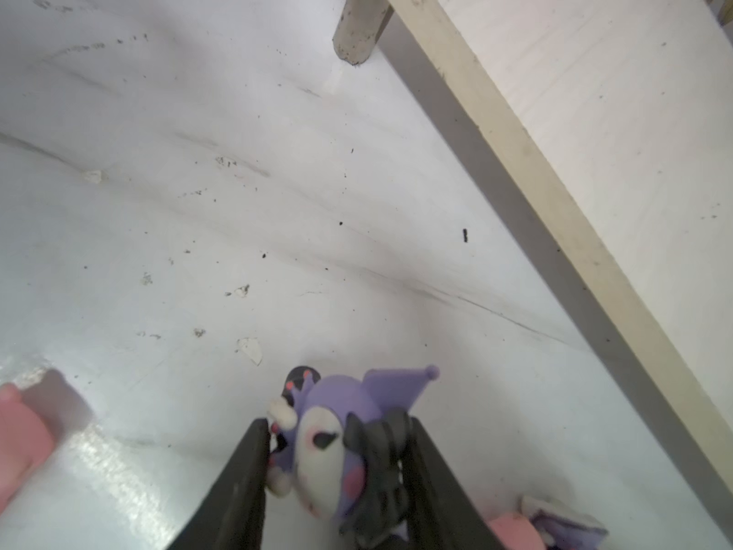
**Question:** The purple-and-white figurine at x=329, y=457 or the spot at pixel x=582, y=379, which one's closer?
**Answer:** The purple-and-white figurine at x=329, y=457

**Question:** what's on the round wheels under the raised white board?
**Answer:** no wheels, it has a straight leg

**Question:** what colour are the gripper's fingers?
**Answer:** they're black.

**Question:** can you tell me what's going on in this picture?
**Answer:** a gripper is holding a little toy figure above a scuffed white surface, with a raised white board on one side and a few other small objects near the edges.

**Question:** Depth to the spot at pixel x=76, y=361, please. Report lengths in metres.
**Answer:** 0.106 m

